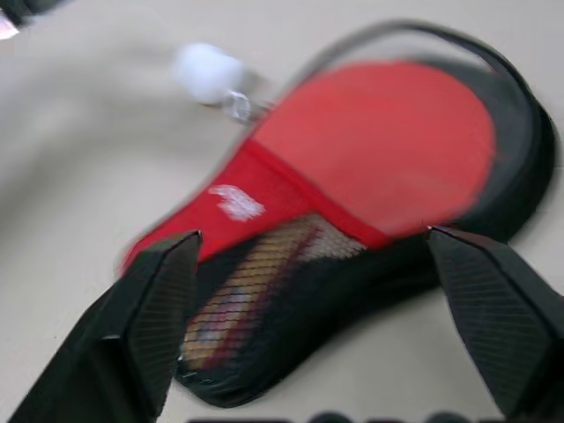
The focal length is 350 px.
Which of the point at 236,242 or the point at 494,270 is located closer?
the point at 494,270

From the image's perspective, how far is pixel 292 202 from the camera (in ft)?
0.598

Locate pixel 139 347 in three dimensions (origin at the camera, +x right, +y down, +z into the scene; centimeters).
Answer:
(-2.5, 2.5, 6.2)

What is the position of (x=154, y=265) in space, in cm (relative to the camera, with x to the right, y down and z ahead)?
(-2.6, 1.1, 7.2)

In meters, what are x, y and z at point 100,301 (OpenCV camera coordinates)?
(-0.033, 0.017, 0.064)

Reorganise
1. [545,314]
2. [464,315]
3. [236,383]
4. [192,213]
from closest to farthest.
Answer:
[545,314]
[464,315]
[236,383]
[192,213]

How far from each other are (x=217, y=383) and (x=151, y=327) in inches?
3.54

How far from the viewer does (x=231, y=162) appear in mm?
207

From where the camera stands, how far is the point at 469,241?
0.269ft

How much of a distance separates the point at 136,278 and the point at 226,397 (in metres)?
0.099

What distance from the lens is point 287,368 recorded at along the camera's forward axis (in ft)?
0.502

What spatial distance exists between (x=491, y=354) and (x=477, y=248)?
2.3cm

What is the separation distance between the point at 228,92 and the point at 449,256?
21.7cm

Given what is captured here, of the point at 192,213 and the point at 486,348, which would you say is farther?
the point at 192,213

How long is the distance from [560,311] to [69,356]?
0.084 m

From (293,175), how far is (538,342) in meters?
0.141

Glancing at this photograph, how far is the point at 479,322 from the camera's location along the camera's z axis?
76mm

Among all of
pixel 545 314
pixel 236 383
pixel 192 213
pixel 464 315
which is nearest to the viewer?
pixel 545 314

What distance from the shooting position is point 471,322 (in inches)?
3.11

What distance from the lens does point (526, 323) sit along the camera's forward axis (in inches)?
2.46

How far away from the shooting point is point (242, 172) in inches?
7.87

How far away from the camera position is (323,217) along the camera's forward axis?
6.78 inches
